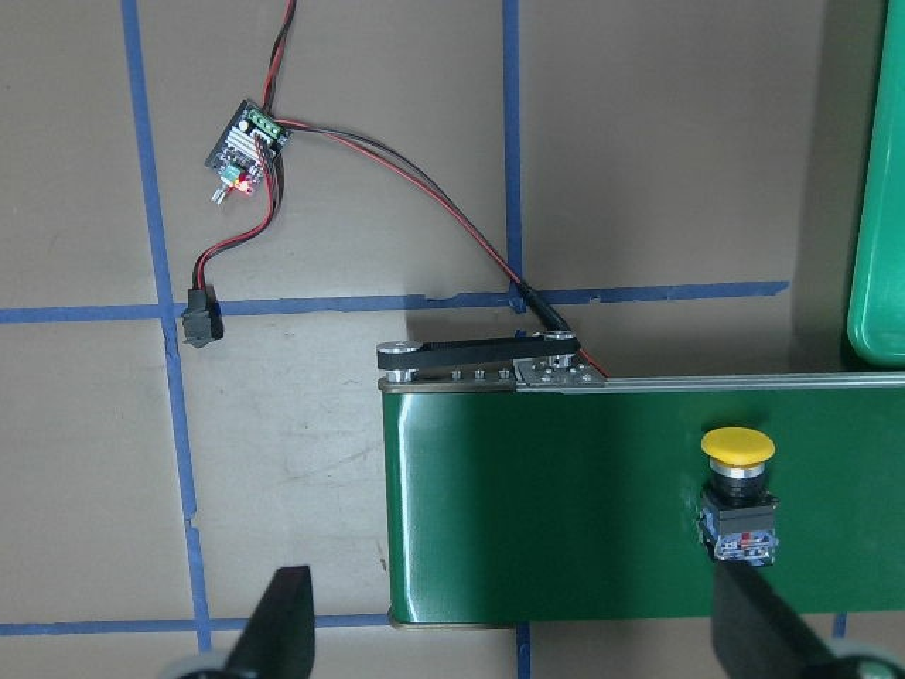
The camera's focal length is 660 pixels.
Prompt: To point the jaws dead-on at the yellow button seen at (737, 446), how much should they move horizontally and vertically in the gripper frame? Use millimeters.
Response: 147 millimeters to the right / 27 millimeters down

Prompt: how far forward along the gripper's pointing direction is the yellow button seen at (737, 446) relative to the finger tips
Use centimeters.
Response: 22 centimeters

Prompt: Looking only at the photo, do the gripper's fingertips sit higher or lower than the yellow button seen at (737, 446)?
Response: lower

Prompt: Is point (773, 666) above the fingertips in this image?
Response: no

